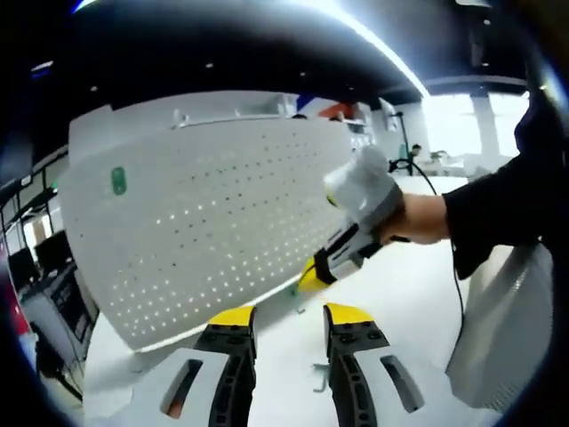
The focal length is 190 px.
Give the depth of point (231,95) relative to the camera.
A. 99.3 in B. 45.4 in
A. 99.3 in

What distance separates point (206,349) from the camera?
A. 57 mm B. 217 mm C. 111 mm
A. 57 mm

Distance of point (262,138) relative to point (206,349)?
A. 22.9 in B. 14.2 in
B. 14.2 in

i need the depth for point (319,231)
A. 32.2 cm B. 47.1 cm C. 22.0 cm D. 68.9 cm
B. 47.1 cm

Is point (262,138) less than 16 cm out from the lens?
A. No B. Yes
A. No

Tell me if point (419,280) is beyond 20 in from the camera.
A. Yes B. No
B. No

